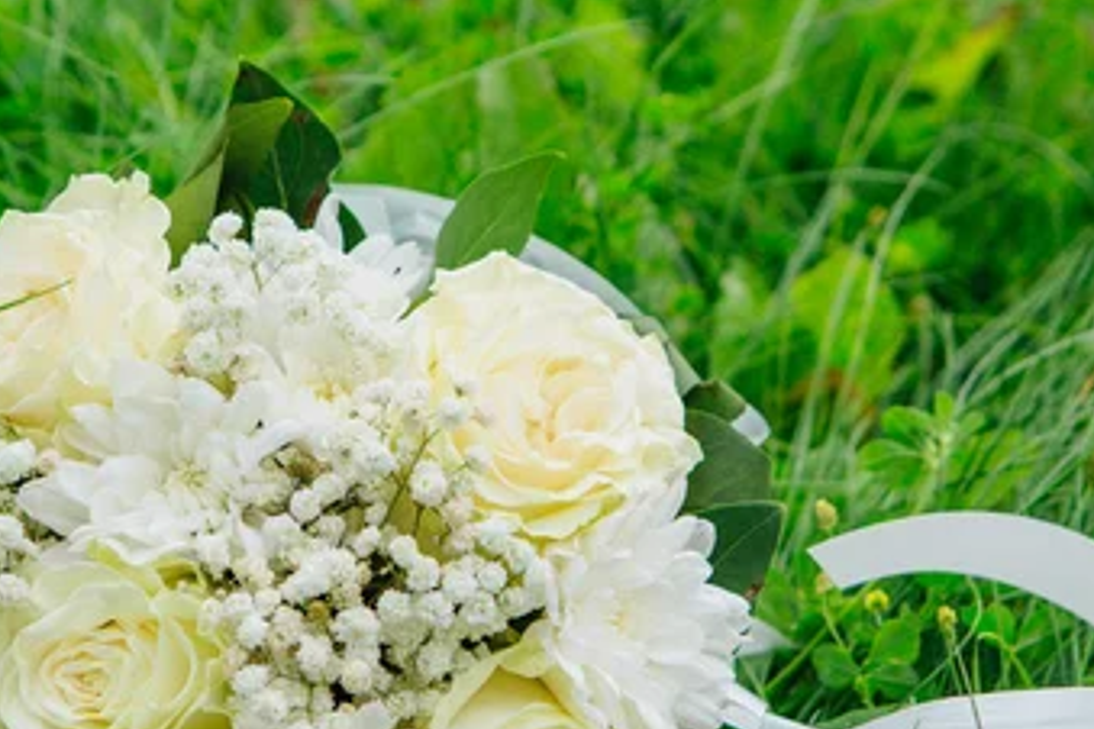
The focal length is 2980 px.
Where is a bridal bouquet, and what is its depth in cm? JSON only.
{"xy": [330, 630], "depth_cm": 73.6}
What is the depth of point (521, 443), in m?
0.747
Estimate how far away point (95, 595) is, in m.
0.735
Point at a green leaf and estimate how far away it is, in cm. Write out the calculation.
Position in the image: (256, 162)
Endpoints: (169, 243), (311, 111)
Size in the image = √((311 − 169)² + (243 − 111)²) = 194 px
True size ≈ 5.4 cm
Depth = focal length × true size / size in the image = 2980 × 5.4 / 194 = 82.9 cm
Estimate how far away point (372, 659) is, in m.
0.735
